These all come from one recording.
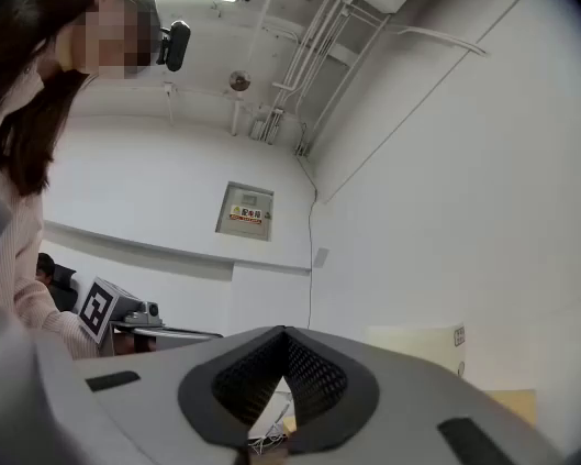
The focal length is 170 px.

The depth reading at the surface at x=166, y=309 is 0.982 m.
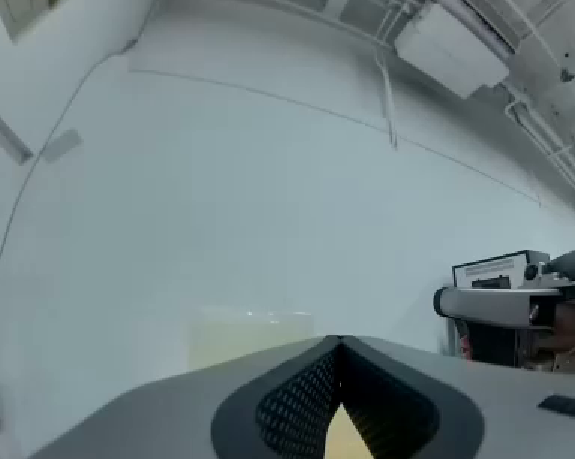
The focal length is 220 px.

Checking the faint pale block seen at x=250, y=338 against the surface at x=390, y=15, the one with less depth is the faint pale block seen at x=250, y=338.
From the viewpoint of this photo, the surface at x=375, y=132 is 1.297 m away.
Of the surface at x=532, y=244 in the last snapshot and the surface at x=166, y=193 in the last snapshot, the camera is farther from the surface at x=532, y=244 in the last snapshot.
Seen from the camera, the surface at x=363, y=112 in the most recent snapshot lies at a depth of 1.327 m.
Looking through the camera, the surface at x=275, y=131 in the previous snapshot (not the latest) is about 1.843 m away.
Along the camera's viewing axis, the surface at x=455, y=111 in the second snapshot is 1.753 m out.
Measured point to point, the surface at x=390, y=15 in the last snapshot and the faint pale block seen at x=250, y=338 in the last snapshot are 2.321 m apart.
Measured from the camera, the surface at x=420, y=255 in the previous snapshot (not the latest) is 0.688 m away.
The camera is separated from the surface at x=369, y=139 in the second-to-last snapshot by 1.154 m.
